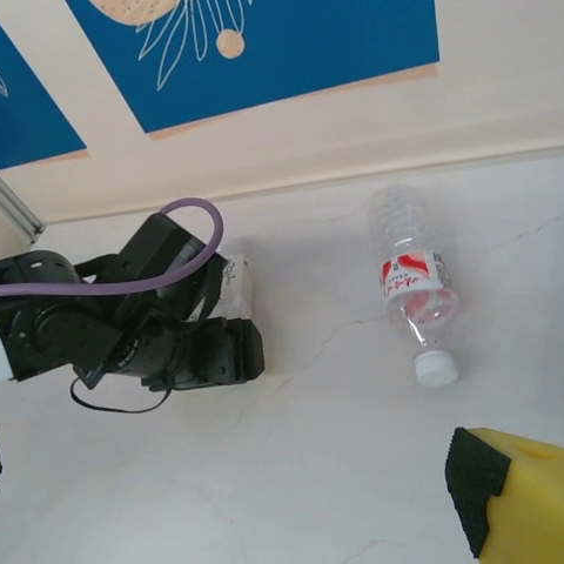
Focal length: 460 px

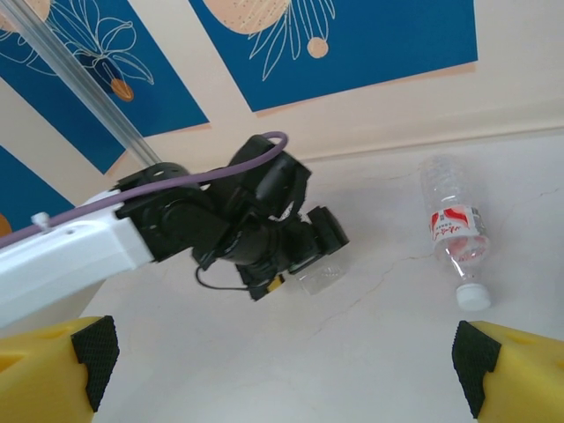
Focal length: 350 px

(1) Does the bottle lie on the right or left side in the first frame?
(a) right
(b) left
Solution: a
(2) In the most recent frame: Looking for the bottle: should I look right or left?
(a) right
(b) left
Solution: a
